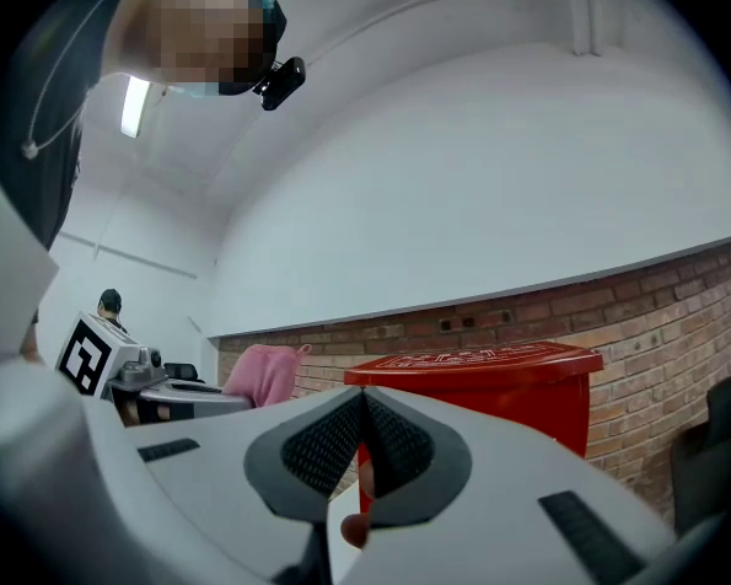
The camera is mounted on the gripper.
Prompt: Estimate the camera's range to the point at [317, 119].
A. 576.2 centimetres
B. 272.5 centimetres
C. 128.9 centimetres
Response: C

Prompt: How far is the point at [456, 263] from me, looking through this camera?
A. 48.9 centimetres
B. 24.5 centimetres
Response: A

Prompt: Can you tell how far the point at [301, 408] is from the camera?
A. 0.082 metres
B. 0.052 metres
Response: A

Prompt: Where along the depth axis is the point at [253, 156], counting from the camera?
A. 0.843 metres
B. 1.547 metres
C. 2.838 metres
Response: B

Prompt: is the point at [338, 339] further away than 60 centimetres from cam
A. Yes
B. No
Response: A

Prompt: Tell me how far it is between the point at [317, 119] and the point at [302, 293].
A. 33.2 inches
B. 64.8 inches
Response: B

